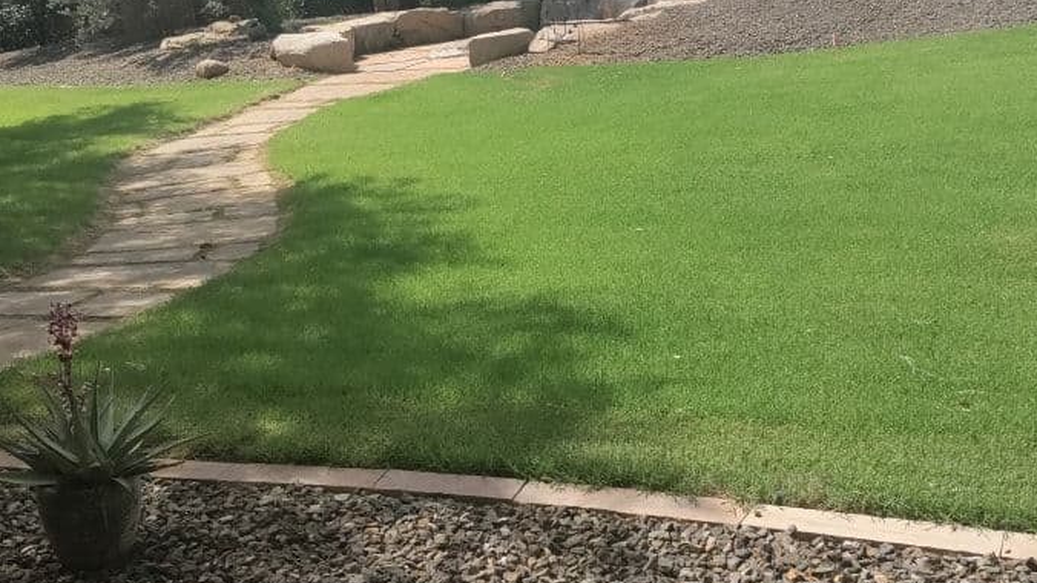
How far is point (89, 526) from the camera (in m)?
2.949
